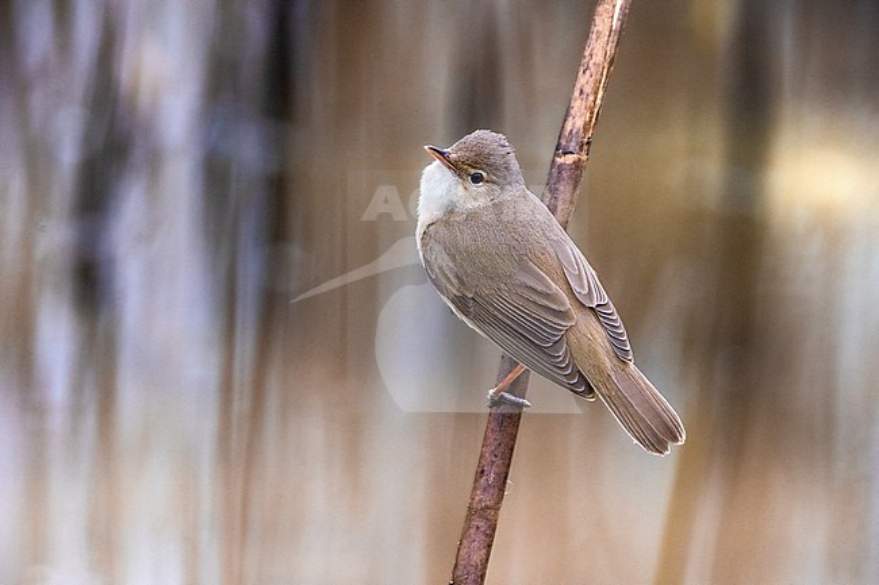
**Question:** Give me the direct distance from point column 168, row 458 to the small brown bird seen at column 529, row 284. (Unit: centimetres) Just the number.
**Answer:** 14.0

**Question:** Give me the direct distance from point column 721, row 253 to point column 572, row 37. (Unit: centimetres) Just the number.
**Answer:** 9.4

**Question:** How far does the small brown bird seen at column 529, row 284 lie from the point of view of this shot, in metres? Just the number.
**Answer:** 0.471

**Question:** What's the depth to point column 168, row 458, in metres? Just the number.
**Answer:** 0.500

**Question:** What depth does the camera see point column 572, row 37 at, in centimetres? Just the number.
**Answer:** 49.5

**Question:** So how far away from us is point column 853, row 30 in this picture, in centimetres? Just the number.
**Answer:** 51.9

